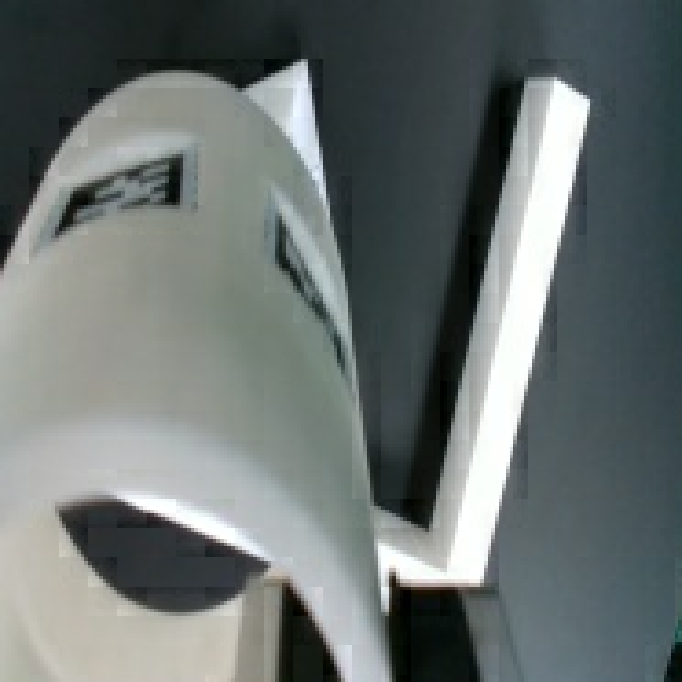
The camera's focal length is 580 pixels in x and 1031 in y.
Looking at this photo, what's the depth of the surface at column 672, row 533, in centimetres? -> 36.3 cm
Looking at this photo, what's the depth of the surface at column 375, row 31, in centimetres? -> 29.5 cm
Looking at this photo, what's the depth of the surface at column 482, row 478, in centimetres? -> 30.3 cm
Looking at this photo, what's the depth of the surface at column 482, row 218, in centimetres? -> 31.7 cm
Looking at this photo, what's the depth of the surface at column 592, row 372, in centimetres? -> 34.0 cm
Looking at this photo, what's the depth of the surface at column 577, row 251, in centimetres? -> 32.9 cm
